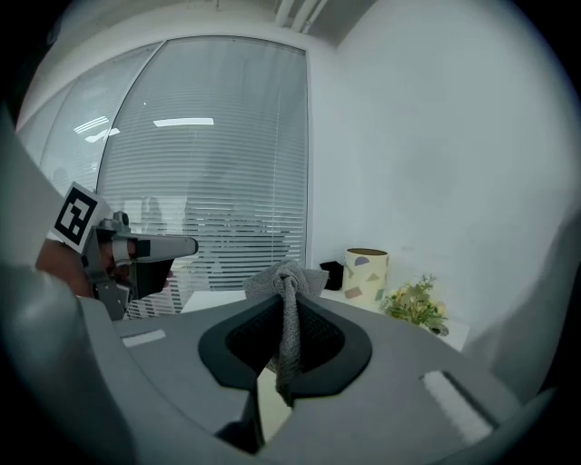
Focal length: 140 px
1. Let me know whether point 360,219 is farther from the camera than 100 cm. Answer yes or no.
no
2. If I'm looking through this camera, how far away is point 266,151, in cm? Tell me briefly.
I'd say 57.8 cm.
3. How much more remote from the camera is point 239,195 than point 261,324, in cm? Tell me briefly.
Approximately 48.4 cm.
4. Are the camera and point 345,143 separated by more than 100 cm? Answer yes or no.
no
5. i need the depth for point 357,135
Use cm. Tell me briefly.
About 60.0 cm.
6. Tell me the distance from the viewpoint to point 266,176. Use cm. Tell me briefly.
The camera is 58.8 cm from point 266,176.
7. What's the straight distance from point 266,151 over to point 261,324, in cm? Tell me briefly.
Roughly 66.3 cm.
